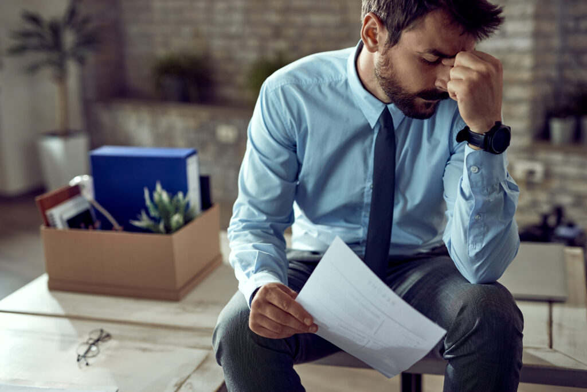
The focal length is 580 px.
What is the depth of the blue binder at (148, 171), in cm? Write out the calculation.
Endpoints: (93, 187), (200, 187)
Real size ≈ 28.0 cm
Size in the image = 200 − 93 = 107 px
Depth = focal length × real size / size in the image = 580 × 28.0 / 107 = 151.8 cm
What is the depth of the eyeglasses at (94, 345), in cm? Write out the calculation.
Endpoints: (107, 331), (78, 365)
Real size ≈ 9.3 cm
Size in the image = √((107 − 78)² + (365 − 331)²) = 45 px
Depth = focal length × real size / size in the image = 580 × 9.3 / 45 = 119.9 cm
